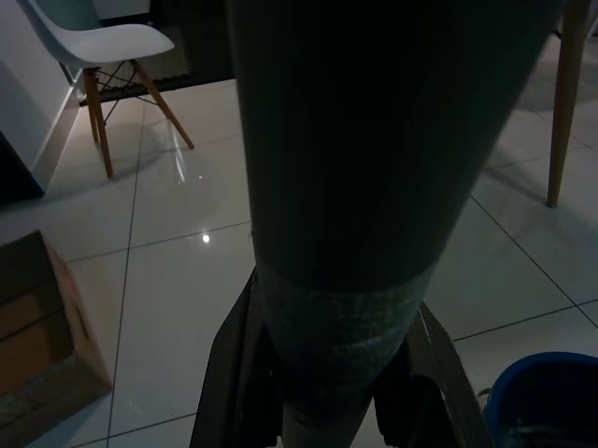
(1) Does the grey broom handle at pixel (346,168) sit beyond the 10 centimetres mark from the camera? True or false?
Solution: False
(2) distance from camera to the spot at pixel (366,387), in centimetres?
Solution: 7.1 centimetres, roughly.
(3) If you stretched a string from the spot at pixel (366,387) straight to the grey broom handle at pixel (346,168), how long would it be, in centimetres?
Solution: It's about 4.6 centimetres.
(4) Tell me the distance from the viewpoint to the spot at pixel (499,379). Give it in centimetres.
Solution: About 51.1 centimetres from the camera.
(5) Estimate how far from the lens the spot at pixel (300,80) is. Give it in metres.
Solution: It's roughly 0.042 metres from the lens.
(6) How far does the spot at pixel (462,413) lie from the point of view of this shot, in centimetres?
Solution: It's 6.0 centimetres away.
